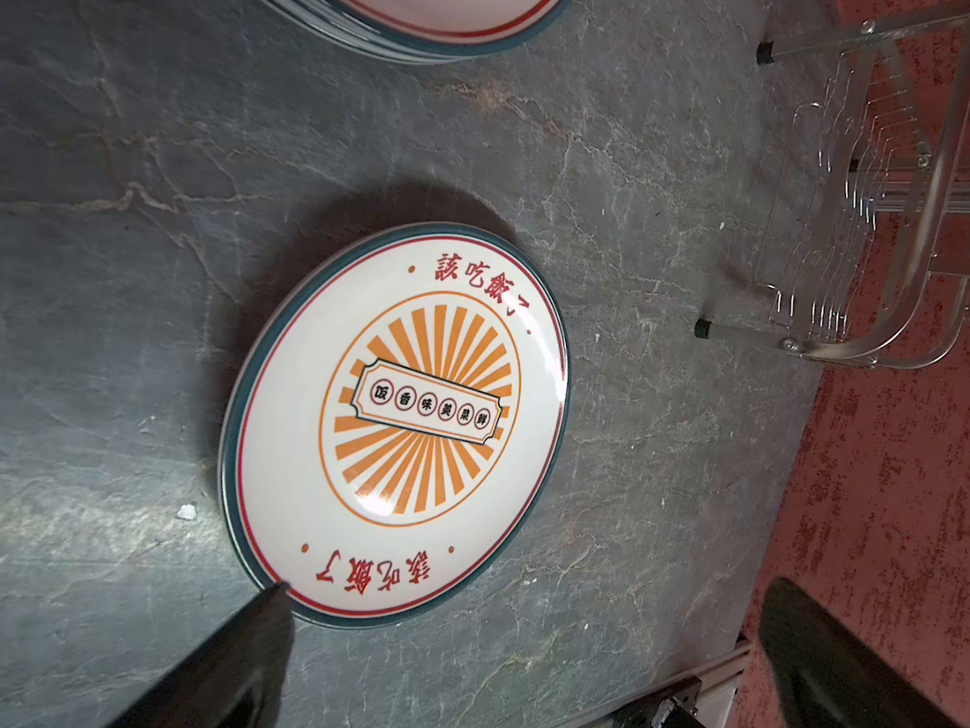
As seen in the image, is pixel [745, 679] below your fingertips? yes
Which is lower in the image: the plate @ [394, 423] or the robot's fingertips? the robot's fingertips
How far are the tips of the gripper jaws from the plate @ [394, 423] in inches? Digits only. 5.7
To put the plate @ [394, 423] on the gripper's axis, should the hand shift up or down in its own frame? down
